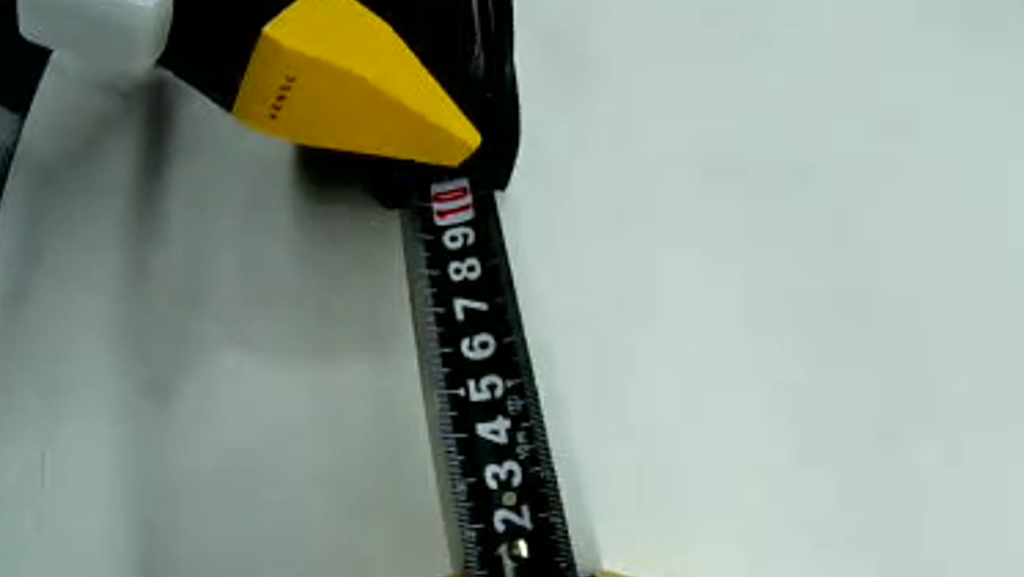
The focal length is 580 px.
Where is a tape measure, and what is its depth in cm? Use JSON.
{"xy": [484, 410], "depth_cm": 11.8}
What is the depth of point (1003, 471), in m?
0.130
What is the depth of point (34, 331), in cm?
14.7
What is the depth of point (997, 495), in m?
0.127
